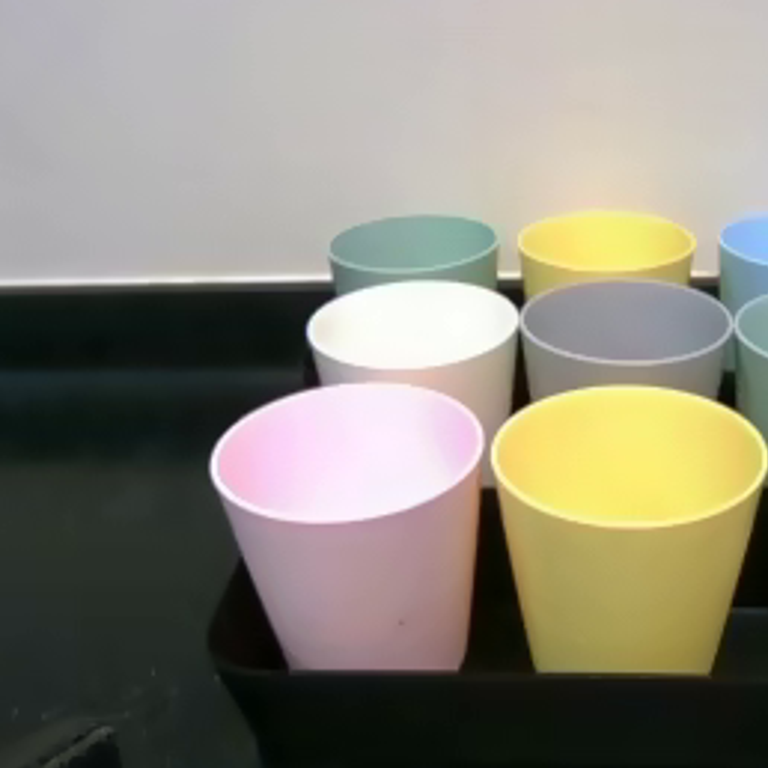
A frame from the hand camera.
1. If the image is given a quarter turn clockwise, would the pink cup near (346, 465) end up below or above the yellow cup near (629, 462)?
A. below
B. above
B
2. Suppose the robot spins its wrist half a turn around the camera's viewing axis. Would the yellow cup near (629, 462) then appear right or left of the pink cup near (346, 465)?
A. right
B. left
B
